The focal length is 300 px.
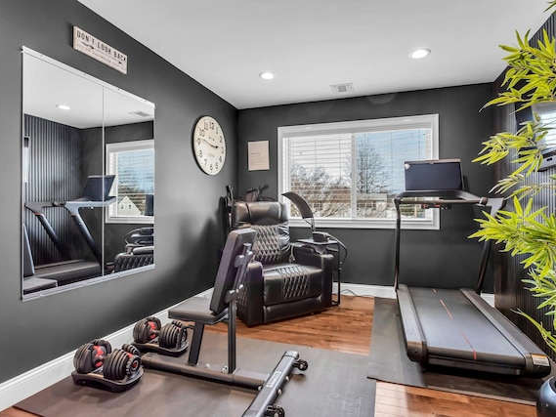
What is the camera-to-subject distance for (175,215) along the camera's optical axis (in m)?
3.16

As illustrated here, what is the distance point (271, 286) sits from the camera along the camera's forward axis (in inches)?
117

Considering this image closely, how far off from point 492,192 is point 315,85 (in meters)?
2.44

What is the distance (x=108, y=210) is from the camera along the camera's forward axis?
8.03 ft

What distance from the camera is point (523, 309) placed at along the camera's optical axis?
2.73 meters

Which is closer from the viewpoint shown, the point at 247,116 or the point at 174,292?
the point at 174,292

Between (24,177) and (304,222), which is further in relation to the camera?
(304,222)

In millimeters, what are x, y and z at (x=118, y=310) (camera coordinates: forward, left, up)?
(2477, 1302, -831)

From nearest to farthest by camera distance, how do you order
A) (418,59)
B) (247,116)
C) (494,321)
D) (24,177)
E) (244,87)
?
(24,177) < (494,321) < (418,59) < (244,87) < (247,116)

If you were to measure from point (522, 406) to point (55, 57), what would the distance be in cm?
362

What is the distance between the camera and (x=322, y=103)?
13.6ft

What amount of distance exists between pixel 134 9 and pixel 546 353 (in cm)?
418

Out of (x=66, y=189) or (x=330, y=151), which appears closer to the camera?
(x=66, y=189)

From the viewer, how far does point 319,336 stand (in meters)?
2.69

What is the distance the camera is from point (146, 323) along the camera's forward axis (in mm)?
2391

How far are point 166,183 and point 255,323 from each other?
165 cm

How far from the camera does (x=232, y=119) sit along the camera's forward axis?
4366 millimetres

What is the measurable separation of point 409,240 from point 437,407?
7.55 ft

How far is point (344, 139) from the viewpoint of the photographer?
13.4ft

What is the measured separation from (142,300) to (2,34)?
2101 millimetres

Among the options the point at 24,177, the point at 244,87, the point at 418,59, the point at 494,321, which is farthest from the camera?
the point at 244,87

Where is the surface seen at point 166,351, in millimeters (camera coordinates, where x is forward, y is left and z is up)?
(2292, 844, -1083)

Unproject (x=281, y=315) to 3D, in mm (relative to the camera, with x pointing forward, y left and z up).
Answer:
(3051, -41, -1092)
